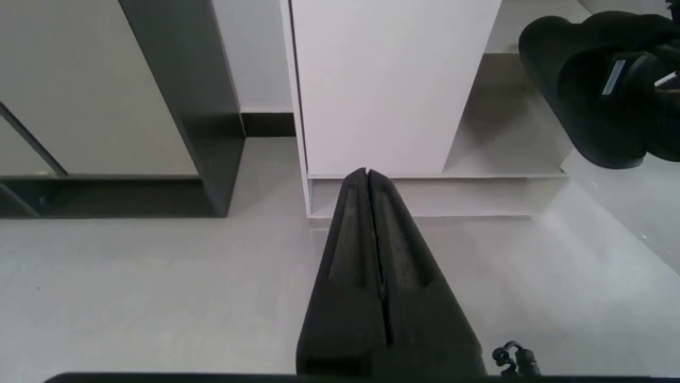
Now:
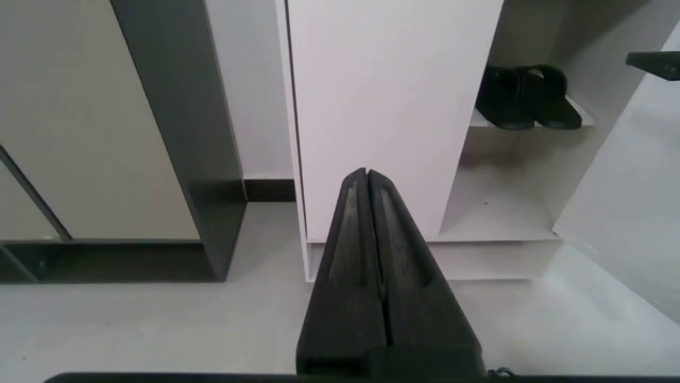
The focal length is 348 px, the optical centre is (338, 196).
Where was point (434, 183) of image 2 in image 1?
[440, 117]
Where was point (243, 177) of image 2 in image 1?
[241, 110]
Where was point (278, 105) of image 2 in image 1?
[275, 31]
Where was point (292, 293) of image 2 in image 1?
[294, 228]
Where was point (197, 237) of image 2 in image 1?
[195, 173]
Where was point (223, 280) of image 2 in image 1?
[224, 215]
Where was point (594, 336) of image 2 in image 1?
[588, 271]
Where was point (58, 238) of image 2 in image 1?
[54, 174]
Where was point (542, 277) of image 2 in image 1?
[543, 213]
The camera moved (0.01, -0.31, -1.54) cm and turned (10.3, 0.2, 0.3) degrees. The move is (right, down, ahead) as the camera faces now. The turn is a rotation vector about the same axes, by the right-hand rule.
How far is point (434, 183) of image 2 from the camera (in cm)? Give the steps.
In image 1: (440, 117)
Lens distortion: small
Corrected for the turn = (440, 117) rotated by (-10.3, -0.2, -0.3) degrees = (436, 180)
Parallax in y = 180 − 183 = -3 px, too small to triangulate
Estimated depth ≈ 52.4 cm
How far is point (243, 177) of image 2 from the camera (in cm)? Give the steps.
In image 1: (241, 110)
Lens distortion: small
Corrected for the turn = (241, 110) rotated by (-10.3, -0.2, -0.3) degrees = (242, 175)
Parallax in y = 175 − 177 = -2 px, too small to triangulate
Estimated depth ≈ 81.9 cm
